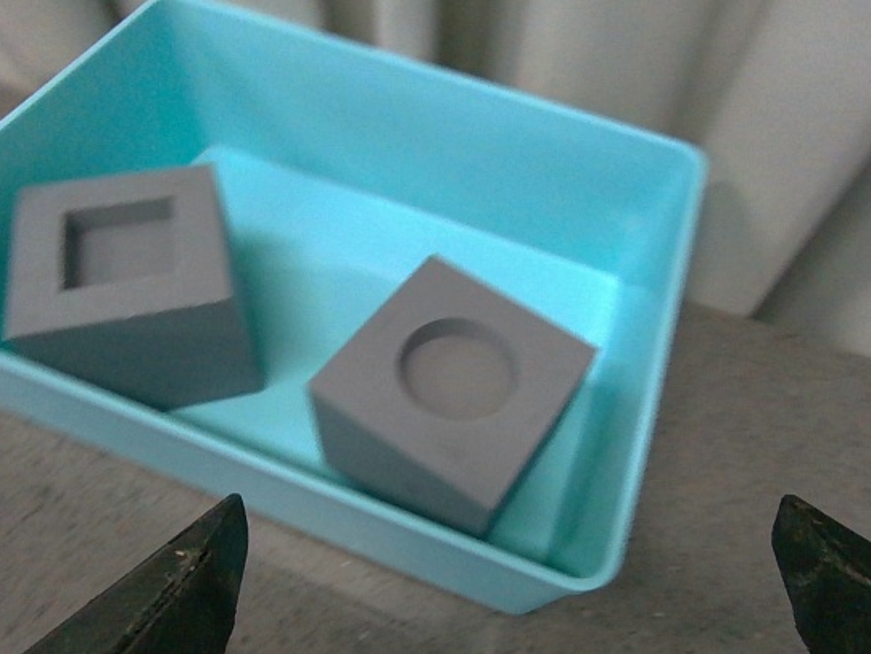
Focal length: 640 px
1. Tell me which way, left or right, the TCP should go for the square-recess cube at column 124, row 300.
Left
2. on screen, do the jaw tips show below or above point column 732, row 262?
Below
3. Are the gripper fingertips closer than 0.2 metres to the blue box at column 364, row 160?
No
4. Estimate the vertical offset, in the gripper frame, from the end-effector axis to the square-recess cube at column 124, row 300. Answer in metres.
0.040 metres down
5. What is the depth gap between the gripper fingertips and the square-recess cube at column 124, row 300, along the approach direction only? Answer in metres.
About 0.172 metres
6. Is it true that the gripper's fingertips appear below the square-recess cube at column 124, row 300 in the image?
Yes
